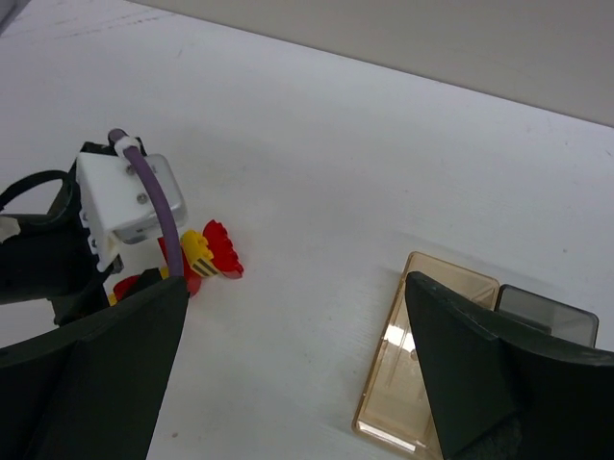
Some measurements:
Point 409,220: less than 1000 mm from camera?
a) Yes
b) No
a
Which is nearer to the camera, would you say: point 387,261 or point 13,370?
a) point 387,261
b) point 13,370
b
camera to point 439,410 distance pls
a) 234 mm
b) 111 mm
b
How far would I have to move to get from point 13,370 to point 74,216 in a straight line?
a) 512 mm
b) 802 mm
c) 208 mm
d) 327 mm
c
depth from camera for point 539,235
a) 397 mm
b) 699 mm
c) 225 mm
a
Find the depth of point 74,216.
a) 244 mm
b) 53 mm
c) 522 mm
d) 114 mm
a
